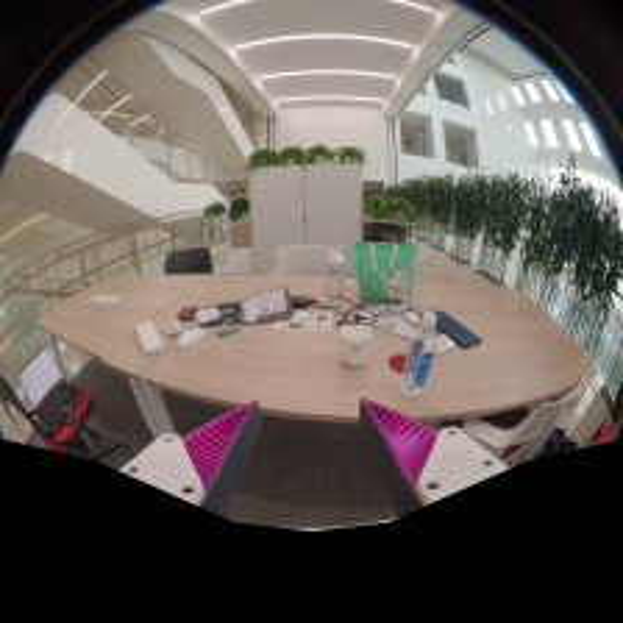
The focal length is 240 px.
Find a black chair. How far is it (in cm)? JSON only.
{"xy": [190, 262], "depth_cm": 185.6}
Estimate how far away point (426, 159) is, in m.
5.154
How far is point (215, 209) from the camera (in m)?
3.421
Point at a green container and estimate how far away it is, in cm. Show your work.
Location: (385, 268)
Edge pixels: (357, 273), (413, 273)
Apparent span = 413 − 357 = 56 px
Physical span ≈ 24.7 cm
Distance from the camera = focal length × physical span ÷ apparent span = 240 × 24.7 ÷ 56 = 105.9 cm
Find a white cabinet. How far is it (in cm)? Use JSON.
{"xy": [307, 201], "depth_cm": 309.5}
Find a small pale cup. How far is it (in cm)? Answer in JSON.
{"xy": [354, 346], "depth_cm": 60.9}
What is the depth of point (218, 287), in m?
1.258
